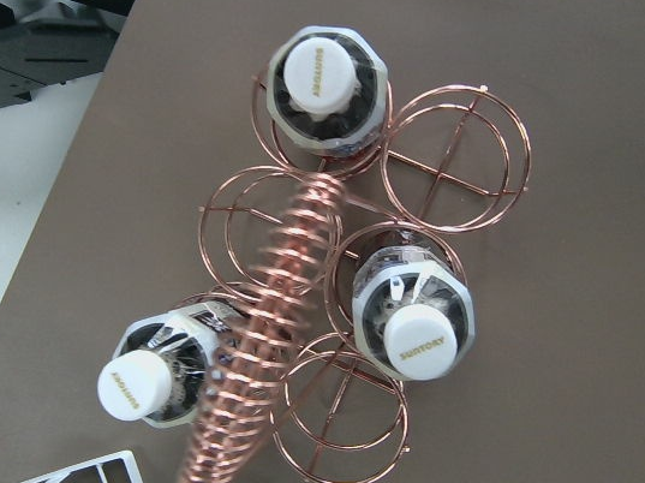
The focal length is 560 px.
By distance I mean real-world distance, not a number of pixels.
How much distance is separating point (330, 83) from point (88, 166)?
268mm

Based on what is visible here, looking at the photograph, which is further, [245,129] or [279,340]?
[245,129]

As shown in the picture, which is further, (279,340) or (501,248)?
(501,248)

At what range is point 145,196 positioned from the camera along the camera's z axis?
0.454 metres

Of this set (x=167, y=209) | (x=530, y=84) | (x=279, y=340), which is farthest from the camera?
(x=167, y=209)

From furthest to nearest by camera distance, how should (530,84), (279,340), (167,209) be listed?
(167,209) > (530,84) > (279,340)

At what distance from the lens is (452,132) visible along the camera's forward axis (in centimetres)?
42.8

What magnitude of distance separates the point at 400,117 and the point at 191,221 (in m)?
0.186

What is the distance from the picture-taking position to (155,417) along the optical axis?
0.318m

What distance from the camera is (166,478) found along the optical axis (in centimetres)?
46.9

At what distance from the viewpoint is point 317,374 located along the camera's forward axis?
44.7 centimetres

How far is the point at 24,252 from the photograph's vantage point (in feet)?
1.536

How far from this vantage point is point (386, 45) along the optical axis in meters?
0.428

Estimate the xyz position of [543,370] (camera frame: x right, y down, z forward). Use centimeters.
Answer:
(16.9, 9.9, 43.3)

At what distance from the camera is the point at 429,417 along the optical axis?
0.444m

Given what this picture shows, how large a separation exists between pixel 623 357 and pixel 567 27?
0.250m

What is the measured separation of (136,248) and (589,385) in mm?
372

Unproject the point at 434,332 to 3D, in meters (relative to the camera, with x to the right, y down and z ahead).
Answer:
(0.054, 0.044, 0.274)

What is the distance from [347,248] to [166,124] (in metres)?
0.177

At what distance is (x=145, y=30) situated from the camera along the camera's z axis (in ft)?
1.461

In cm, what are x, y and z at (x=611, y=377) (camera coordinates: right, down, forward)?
(21.8, 10.3, 42.8)

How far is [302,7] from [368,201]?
0.159 m
